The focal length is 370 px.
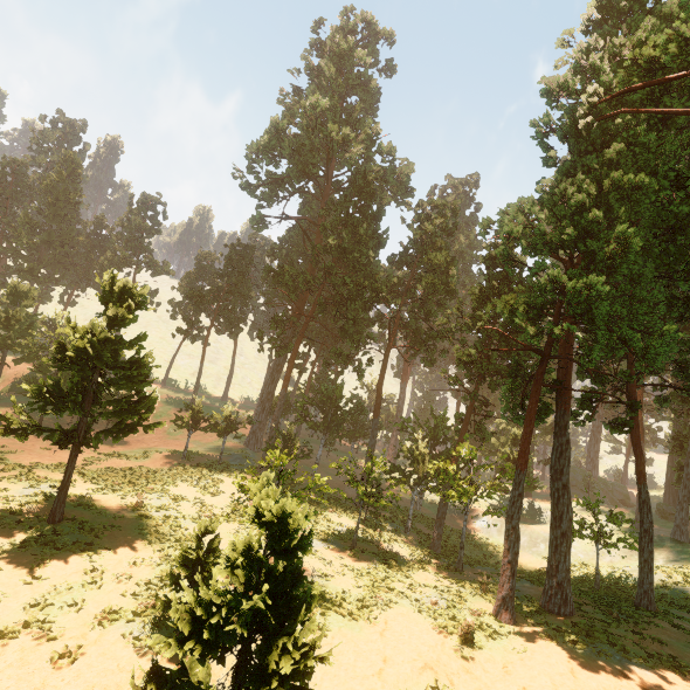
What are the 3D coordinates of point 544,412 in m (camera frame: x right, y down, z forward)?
(10.37, 3.45, 19.68)

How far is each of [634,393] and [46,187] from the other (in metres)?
78.5

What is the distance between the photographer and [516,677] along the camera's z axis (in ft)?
41.5

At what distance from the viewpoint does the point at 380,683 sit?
11373mm

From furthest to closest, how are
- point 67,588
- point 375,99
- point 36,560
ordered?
point 375,99, point 36,560, point 67,588

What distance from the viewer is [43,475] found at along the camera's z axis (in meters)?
23.6

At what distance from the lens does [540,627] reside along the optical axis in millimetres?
15812

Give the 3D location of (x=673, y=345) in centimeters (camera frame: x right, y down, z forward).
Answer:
(1435, -2, 1648)

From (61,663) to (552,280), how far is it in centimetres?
2063

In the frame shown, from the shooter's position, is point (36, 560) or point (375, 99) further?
point (375, 99)

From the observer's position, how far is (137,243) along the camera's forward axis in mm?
60834

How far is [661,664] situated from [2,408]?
52.7 m

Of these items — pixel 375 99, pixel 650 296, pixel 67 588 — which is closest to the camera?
pixel 67 588

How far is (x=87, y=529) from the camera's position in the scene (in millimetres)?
16691

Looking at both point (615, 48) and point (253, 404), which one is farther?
point (253, 404)

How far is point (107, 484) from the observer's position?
24418 millimetres

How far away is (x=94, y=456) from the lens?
3015 cm

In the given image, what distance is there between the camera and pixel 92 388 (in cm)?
1695

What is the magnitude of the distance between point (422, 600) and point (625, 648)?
24.6 ft

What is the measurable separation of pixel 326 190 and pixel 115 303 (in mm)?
31273

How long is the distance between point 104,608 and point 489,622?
14419mm

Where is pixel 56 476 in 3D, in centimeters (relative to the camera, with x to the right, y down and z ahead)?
(-1845, 835, 2411)

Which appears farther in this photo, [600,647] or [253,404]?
[253,404]
